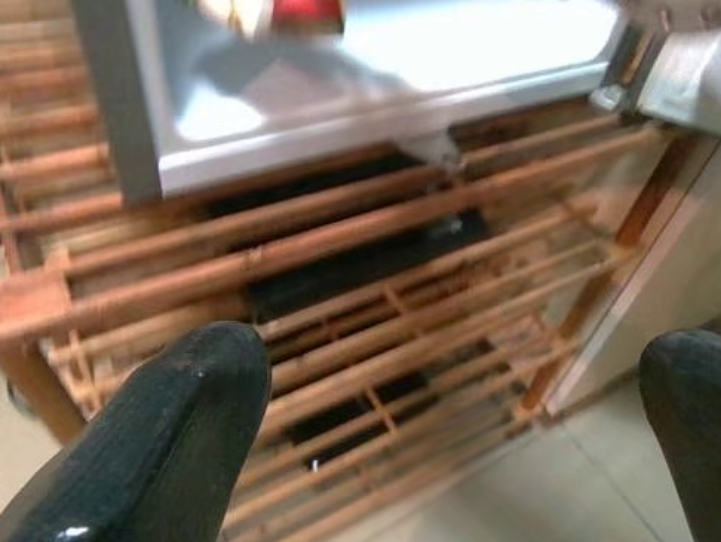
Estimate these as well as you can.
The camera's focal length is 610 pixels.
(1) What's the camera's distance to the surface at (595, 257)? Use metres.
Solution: 0.709
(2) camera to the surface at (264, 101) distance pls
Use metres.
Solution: 0.373
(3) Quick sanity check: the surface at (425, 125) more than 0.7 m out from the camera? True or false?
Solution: false
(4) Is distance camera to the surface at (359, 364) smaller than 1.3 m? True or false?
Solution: true
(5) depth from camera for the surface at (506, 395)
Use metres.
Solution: 0.947
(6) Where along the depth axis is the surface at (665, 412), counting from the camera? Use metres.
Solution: 0.092
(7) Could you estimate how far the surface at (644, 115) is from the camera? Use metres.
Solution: 0.497
